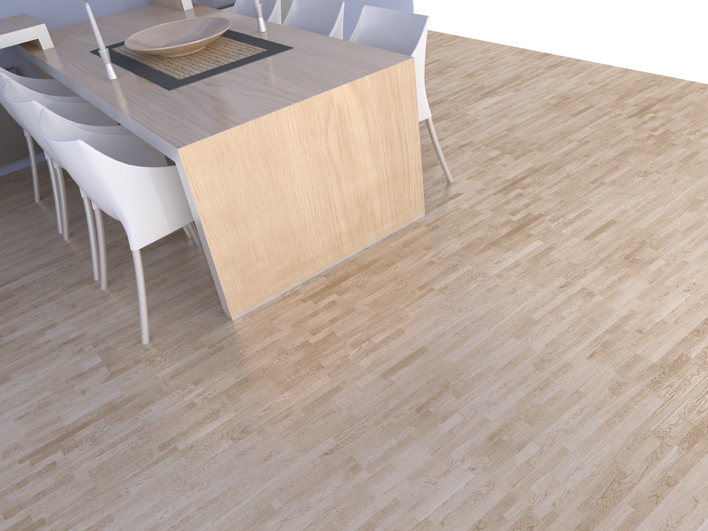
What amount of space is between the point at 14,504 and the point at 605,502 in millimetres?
1644

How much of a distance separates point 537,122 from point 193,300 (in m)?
2.14

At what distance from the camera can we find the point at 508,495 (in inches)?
63.3

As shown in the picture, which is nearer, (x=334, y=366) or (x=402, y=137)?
(x=334, y=366)

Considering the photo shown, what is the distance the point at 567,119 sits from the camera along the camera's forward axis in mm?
3408

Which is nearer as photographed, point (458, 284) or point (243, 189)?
point (243, 189)

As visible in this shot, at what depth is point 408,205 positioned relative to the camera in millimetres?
2684

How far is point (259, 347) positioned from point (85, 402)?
61 cm

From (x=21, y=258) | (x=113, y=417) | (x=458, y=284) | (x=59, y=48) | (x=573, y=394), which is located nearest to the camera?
(x=573, y=394)

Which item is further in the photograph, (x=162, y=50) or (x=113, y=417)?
(x=162, y=50)

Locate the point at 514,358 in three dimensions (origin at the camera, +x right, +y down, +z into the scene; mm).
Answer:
(524, 303, 2000)

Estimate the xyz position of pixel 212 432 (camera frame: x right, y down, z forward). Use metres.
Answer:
(-0.44, 0.52, 1.91)

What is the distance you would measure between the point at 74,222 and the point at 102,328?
3.25ft

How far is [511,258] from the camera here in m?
2.44

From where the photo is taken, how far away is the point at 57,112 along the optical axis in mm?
2759

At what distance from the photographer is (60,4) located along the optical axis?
3612mm

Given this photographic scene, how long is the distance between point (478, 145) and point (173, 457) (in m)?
2.25

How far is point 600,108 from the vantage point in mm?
3479

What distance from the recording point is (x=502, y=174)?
300cm

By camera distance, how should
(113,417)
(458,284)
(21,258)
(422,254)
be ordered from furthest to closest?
(21,258)
(422,254)
(458,284)
(113,417)

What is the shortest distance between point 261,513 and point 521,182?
77.0 inches

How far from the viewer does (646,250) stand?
2.37 m

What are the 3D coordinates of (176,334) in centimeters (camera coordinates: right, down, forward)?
(-67, 26, 232)
